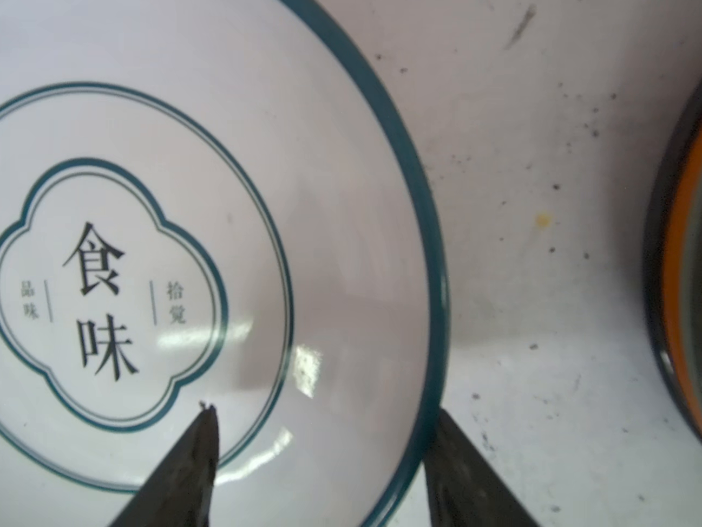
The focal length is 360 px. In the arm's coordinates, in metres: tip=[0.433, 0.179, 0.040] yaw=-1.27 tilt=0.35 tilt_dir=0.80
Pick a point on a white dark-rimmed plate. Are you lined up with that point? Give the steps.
White dark-rimmed plate: pixel (126, 227)
Where the gripper would land: (320, 410)
Error right in the image ≈ -0.057 m
Error up in the image ≈ 0.047 m
Image right, in the arm's axes = (cos(yaw), sin(yaw)) = (cos(-1.27), sin(-1.27)) = (0.296, -0.955)
Image up, in the arm's axes = (-sin(yaw), cos(yaw)) = (0.955, 0.296)
Move = error right × image right + error up × image up = -0.057 × (0.296, -0.955) + 0.047 × (0.955, 0.296) = (0.028, 0.068) m
Goal = tip + move = (0.433, 0.179) + (0.028, 0.068) = (0.461, 0.247) m
Distance to move = √(0.028² + 0.068²) = 0.074 m
Lined up (within 0.02 m)? 0.074 ≥ 0.02, so no
